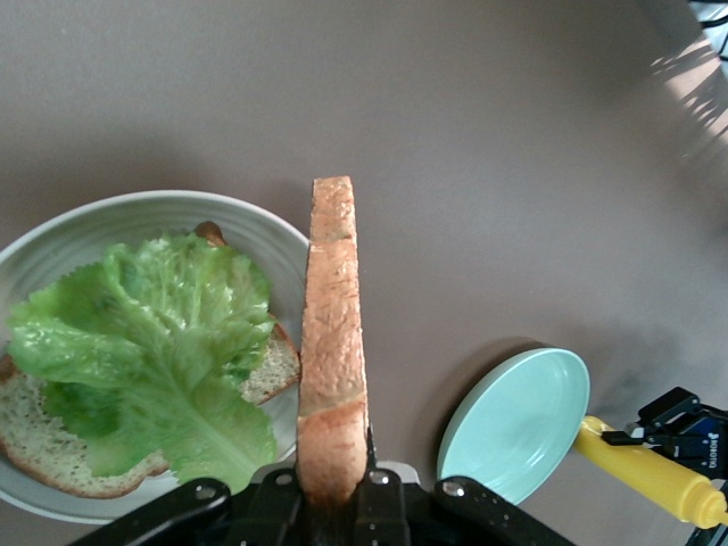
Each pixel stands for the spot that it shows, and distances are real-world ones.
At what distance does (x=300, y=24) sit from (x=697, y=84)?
0.406 meters

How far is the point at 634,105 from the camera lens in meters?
0.389

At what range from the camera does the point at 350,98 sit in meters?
0.261

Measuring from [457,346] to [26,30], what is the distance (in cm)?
34.0

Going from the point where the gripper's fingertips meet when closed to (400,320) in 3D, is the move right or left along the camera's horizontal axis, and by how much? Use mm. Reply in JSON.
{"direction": "right", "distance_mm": 36}

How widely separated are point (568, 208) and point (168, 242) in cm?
33.3

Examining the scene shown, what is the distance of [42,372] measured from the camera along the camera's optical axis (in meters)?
0.184

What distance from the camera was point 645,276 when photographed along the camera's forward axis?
0.502 meters

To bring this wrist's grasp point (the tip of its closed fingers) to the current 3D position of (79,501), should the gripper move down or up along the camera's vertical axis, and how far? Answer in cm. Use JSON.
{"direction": "down", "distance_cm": 6.0}

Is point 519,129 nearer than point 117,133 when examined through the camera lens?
No

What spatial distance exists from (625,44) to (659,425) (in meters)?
0.380

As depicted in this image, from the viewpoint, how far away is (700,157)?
0.471m

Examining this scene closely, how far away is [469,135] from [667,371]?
53.1 cm

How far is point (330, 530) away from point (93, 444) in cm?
17.0

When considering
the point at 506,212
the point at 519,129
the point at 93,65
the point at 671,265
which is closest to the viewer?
the point at 93,65

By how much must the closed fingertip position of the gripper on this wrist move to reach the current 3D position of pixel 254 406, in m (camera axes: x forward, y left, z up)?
(0.089, 0.055, -0.012)

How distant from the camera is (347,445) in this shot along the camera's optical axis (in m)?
0.109

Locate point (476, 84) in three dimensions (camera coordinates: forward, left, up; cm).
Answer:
(30.0, -7.4, 13.2)

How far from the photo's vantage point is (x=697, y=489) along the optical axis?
0.418m

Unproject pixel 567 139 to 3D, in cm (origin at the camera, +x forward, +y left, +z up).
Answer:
(36.2, -16.4, 11.4)

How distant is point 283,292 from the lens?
276 mm

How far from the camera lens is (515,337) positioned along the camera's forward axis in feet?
1.383

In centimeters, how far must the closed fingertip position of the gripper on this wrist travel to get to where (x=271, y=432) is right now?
10.7

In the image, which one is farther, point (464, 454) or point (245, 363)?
point (464, 454)

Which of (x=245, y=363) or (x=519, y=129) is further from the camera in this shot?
(x=519, y=129)

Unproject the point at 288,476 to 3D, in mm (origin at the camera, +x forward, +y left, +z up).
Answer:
(118, 21, -54)

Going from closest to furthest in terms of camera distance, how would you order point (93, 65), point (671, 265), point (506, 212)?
point (93, 65) → point (506, 212) → point (671, 265)
